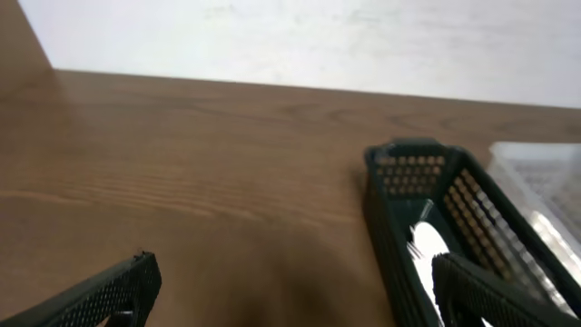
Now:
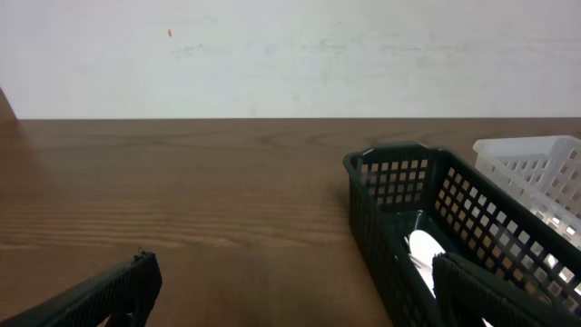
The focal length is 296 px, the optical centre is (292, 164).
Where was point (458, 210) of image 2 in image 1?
[464, 207]
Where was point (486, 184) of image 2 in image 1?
[494, 192]
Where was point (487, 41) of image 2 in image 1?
[532, 24]
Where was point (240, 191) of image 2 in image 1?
[263, 164]
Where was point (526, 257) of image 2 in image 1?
[516, 263]
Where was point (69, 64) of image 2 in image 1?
[99, 18]
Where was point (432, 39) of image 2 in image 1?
[472, 18]
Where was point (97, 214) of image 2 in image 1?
[136, 177]
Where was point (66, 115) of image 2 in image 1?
[97, 68]
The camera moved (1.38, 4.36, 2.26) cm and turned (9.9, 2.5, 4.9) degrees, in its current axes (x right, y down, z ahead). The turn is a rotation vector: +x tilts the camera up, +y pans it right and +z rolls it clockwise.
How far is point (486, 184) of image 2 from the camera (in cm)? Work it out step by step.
Same point in image 1: (494, 192)
Lens distortion: small
With the camera's turn undone = (494, 192) rotated by (-9.9, -2.5, -4.9) degrees = (484, 226)
Parallax in y = 226 - 184 = 42 px
Pixels from centre = 226 - 164 = 62 px
Depth = (focal length × move down - pixels from centre × move ahead) / parallax = (296 × 4.36 - 62 × 2.26) / 42 = (1290.56 - 140.12) / 42 = 1150.44 / 42 = 27.4 cm
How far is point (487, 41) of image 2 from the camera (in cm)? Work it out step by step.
Same point in image 1: (532, 24)
Lens distortion: small
With the camera's turn undone = (532, 24) rotated by (-9.9, -2.5, -4.9) degrees = (487, 69)
Parallax in y = 69 - 41 = 28 px
Pixels from centre = 69 - 164 = -95 px
Depth = (focal length × move down - pixels from centre × move ahead) / parallax = (296 × 4.36 - (-95) × 2.26) / 28 = (1290.56 - (-214.7)) / 28 = 1505.26 / 28 = 53.8 cm
